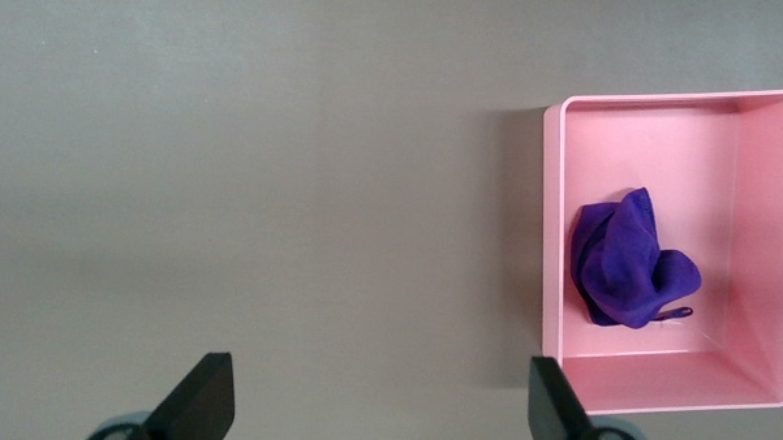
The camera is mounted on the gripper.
fingertip-to-purple cloth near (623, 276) distance (inches)	16
